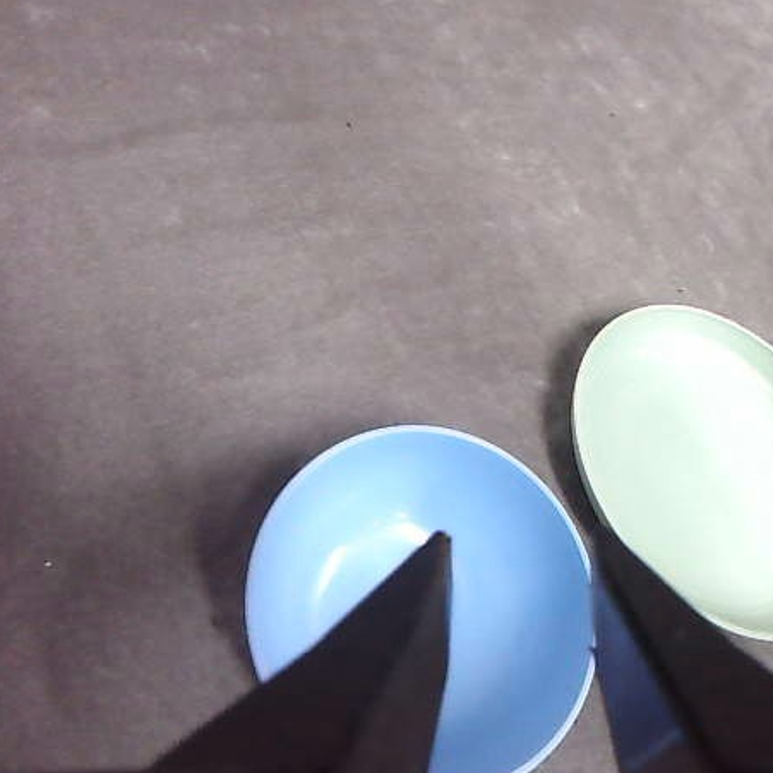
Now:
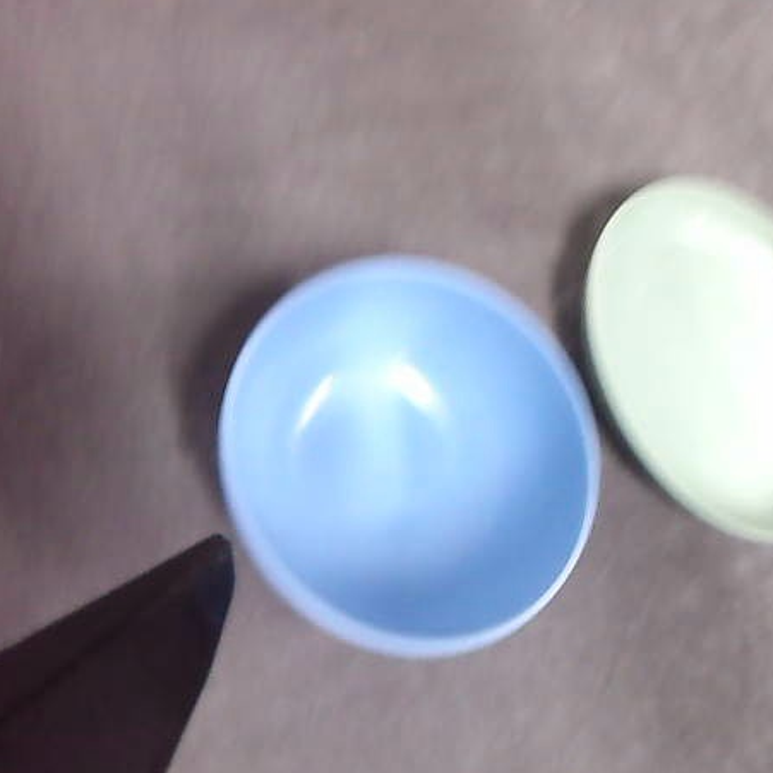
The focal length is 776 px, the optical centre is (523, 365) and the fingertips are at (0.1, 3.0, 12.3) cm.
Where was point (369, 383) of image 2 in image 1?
[378, 543]
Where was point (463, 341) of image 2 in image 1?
[462, 488]
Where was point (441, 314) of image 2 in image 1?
[441, 466]
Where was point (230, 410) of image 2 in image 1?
[254, 590]
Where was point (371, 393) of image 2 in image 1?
[380, 553]
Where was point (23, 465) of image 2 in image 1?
[76, 668]
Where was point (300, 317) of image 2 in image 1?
[310, 491]
